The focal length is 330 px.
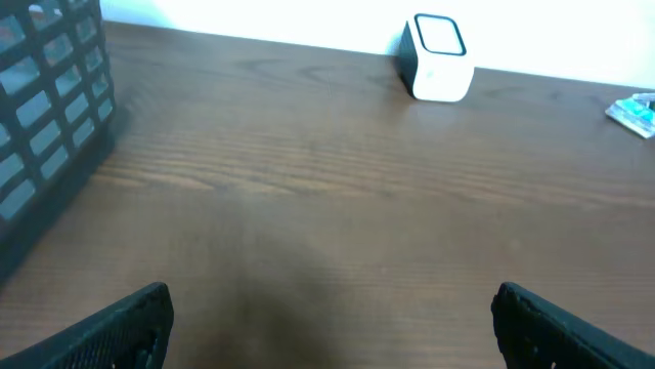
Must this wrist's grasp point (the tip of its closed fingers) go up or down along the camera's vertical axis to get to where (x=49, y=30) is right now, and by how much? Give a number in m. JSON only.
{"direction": "up", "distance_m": 0.130}

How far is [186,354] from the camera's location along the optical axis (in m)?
0.210

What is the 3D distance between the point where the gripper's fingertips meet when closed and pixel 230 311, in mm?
165

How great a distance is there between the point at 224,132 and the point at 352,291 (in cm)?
22.7

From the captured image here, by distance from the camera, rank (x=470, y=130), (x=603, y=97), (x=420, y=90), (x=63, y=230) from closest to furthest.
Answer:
(x=63, y=230)
(x=470, y=130)
(x=420, y=90)
(x=603, y=97)

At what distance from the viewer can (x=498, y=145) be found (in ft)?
1.451

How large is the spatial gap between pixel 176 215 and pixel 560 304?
1.101 feet

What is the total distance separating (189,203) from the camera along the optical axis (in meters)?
0.295

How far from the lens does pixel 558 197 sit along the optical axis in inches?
15.08

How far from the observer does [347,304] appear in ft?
0.822

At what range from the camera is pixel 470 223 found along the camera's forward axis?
0.331 metres

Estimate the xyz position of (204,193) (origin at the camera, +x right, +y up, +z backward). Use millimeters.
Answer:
(-116, -8, -306)

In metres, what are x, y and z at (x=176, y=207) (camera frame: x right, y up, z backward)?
(-0.134, -0.020, -0.289)

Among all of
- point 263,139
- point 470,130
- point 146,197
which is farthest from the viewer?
point 470,130

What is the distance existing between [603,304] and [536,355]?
29.5 cm

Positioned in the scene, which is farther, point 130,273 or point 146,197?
point 146,197

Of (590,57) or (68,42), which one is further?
(590,57)

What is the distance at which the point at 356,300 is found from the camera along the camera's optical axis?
25.4 cm

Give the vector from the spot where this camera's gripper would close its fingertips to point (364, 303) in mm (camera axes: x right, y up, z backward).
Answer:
(27, -57, -158)

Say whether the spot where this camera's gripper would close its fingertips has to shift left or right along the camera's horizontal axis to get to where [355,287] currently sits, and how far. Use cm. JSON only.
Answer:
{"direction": "right", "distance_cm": 2.1}

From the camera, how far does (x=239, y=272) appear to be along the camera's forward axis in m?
0.256

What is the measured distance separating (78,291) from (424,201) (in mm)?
301

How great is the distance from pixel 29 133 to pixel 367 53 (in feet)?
1.643

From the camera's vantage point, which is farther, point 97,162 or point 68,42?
point 97,162

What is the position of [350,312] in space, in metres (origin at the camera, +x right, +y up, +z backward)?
(0.015, -0.094, -0.247)

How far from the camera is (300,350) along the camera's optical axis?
0.223 meters

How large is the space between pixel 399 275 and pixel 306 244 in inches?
3.23
